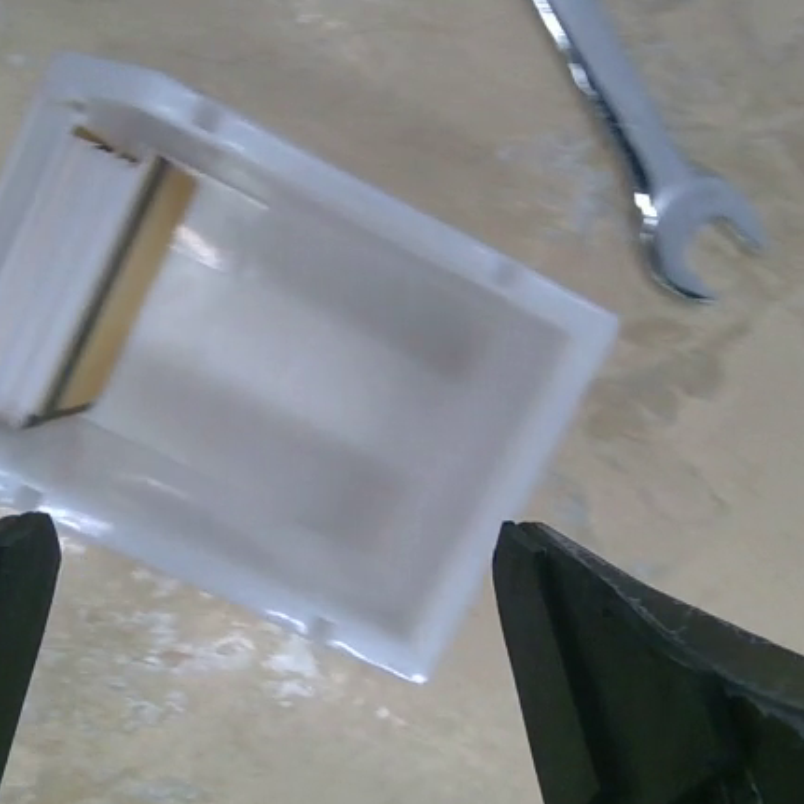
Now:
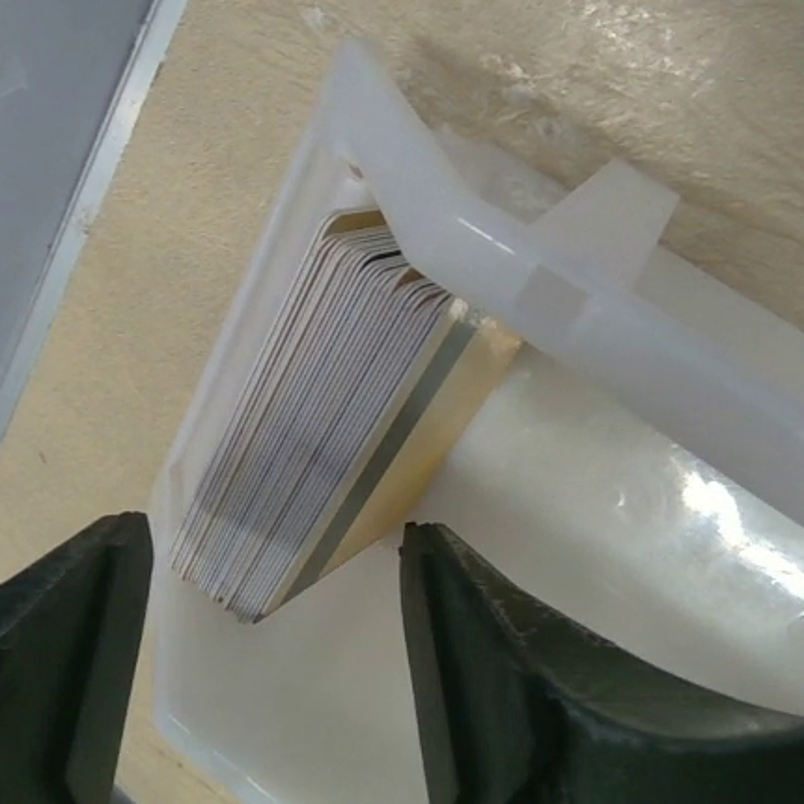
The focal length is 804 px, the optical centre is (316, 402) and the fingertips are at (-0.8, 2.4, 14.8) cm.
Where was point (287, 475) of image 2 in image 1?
[50, 294]
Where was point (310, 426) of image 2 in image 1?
[65, 255]
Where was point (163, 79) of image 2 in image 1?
out of view
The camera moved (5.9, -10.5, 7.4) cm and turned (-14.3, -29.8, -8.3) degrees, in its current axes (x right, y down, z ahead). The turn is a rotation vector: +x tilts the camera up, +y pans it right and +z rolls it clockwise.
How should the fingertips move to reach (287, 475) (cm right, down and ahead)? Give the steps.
Match in image 1: (50, 294)
Lens distortion: small
With the camera's turn undone = (50, 294) rotated by (14.3, 29.8, 8.3) degrees = (512, 72)
Shift in y = 72 - 475 = -403 px
Pixels from centre = 72 - 402 = -330 px
Depth = (focal length × move down - pixels from centre × move ahead) / shift = (804 × (-10.5) - (-330) × 7.4) / (-403) = (-8442 - (-2442)) / (-403) = -6000 / (-403) = 14.9 cm
Right of the camera = (x - centre x) × depth / focal length = (287 - 316) × 14.9 / 804 = -0.5 cm
Down from the camera = (y - centre y) × depth / focal length = (475 - 402) × 14.9 / 804 = 1.4 cm
Offset = (right, down, depth) - fingertips = (-0.5, 1.4, 14.9) - (-0.8, 2.4, 14.8) = (0.3, -1.0, 0.1) cm
Is that point where the fingertips would close? maybe
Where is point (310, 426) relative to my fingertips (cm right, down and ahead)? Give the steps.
Match in image 1: (65, 255)
Lens distortion: small
With the camera's turn undone = (65, 255) rotated by (14.3, 29.8, 8.3) degrees = (533, 27)
Shift in y = 27 - 426 = -399 px
Pixels from centre = 27 - 402 = -375 px
Depth = (focal length × move down - pixels from centre × move ahead) / shift = (804 × (-10.5) - (-375) × 7.4) / (-399) = (-8442 - (-2775)) / (-399) = -5667 / (-399) = 14.2 cm
Right of the camera = (x - centre x) × depth / focal length = (310 - 316) × 14.2 / 804 = -0.1 cm
Down from the camera = (y - centre y) × depth / focal length = (426 - 402) × 14.2 / 804 = 0.4 cm
Offset = (right, down, depth) - fingertips = (-0.1, 0.4, 14.2) - (-0.8, 2.4, 14.8) = (0.7, -2.0, -0.6) cm
Is that point where the fingertips would close? no
